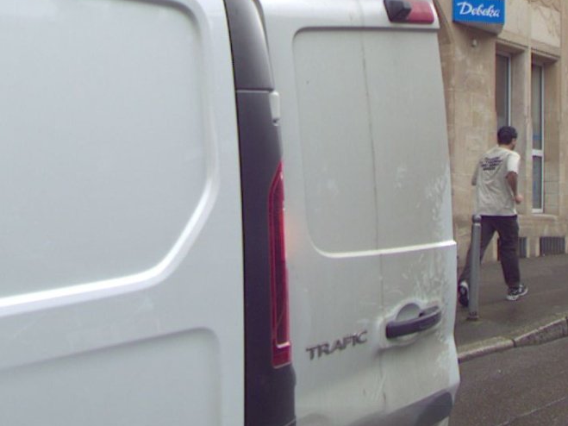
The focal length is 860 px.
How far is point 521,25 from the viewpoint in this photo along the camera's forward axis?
12.9 metres

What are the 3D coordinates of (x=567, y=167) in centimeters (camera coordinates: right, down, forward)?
(446, -71, 1400)

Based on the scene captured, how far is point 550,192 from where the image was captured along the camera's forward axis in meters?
14.0

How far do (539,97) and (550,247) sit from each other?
231 centimetres

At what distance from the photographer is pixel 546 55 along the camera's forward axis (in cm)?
1380

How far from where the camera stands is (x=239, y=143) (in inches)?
67.9

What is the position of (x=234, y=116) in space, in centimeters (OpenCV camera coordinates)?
(-10, -19, 170)

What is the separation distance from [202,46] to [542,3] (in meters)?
12.7

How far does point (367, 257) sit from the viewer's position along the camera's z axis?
367 inches

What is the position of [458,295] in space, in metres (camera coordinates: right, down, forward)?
(1.73, 0.79, 8.89)

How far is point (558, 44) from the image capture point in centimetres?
1373

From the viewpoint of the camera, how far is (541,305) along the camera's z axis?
8416mm

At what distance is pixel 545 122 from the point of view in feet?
45.9

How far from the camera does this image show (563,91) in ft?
45.7

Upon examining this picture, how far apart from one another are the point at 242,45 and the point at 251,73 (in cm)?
23

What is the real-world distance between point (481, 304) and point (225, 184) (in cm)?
641
